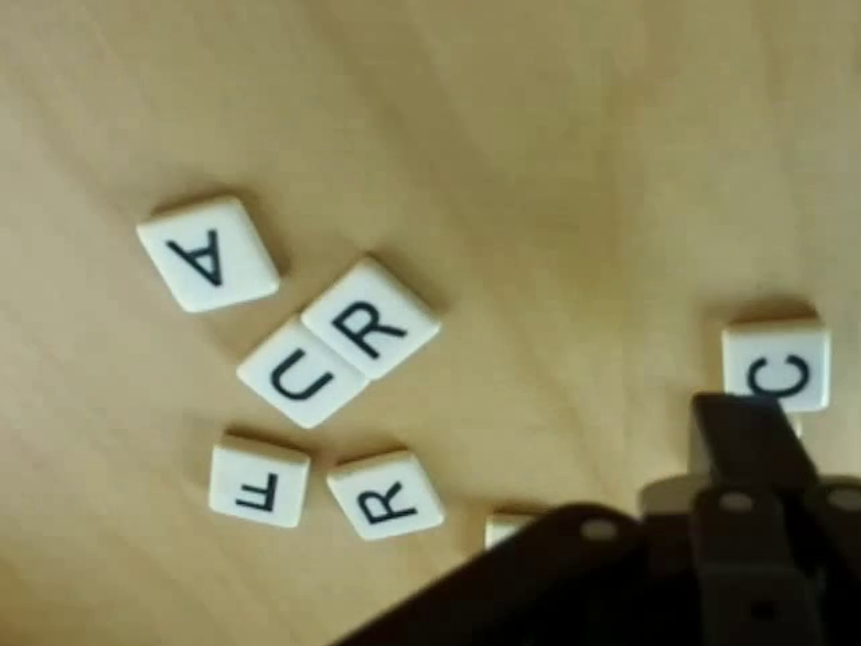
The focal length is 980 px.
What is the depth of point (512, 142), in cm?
16.0
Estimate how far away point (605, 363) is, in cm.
18.4
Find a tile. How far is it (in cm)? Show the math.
Location: (209, 252)
Edge pixels: (185, 208), (233, 304)
Size in the image = √((233 − 185)² + (304 − 208)²) = 107 px
Physical size ≈ 1.9 cm
Distance from the camera = focal length × physical size ÷ size in the image = 980 × 1.9 ÷ 107 = 17.4 cm
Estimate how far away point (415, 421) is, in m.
0.194
